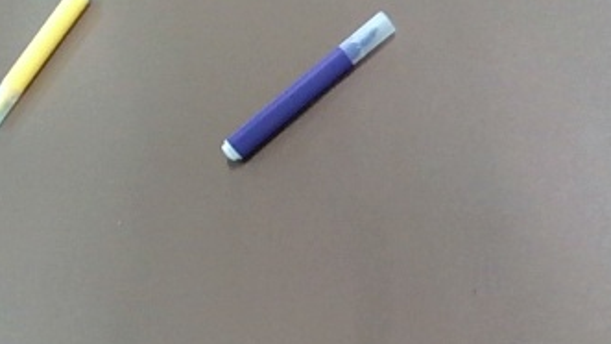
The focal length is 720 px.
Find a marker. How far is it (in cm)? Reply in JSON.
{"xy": [359, 47], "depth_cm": 44.7}
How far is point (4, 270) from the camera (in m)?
0.47
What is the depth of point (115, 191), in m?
0.47
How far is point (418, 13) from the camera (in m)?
0.46
